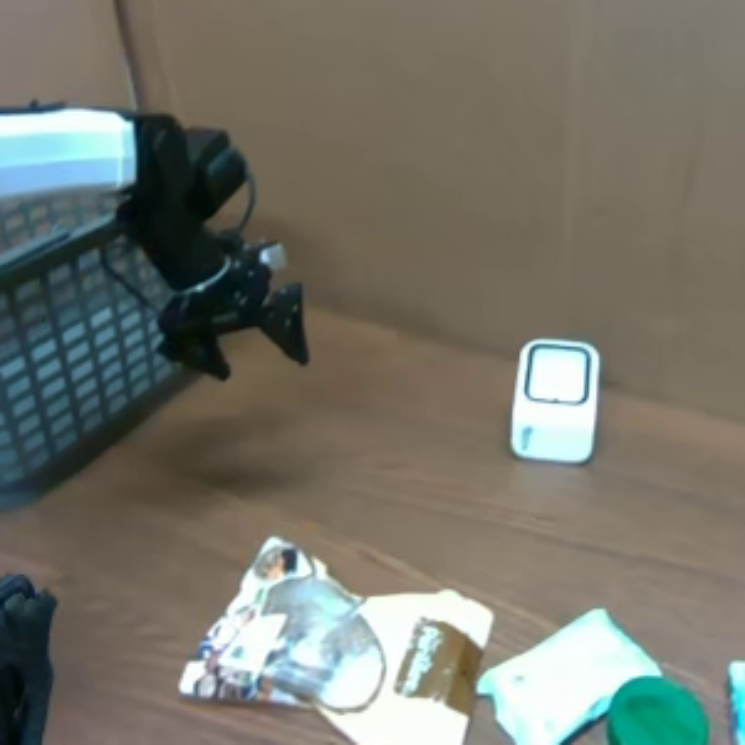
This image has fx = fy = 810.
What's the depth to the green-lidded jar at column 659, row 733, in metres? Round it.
approximately 0.52 metres

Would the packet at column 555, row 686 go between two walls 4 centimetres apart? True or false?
false

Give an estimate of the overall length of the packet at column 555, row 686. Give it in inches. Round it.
approximately 5 inches

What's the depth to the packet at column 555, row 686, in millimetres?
approximately 626 millimetres

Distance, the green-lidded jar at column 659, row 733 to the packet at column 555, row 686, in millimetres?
approximately 118 millimetres

